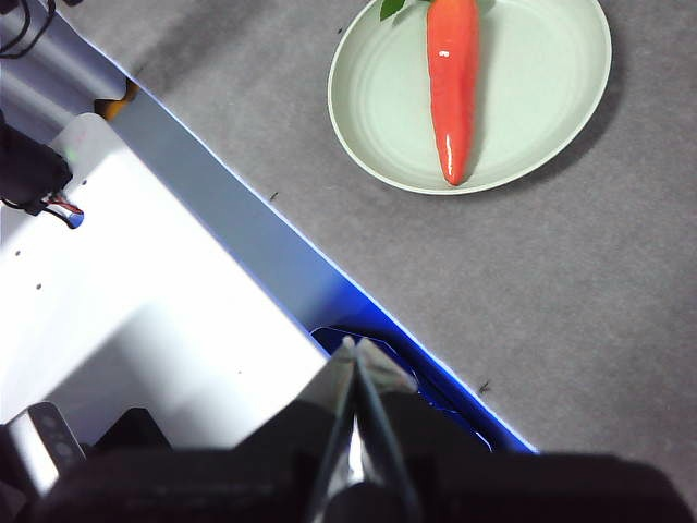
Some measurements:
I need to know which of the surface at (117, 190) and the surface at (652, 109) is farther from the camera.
The surface at (117, 190).
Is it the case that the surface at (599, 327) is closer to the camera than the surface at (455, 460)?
No.
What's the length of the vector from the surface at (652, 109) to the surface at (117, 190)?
17 inches.
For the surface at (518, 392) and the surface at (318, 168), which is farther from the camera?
The surface at (318, 168).
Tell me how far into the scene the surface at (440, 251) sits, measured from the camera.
13 inches.
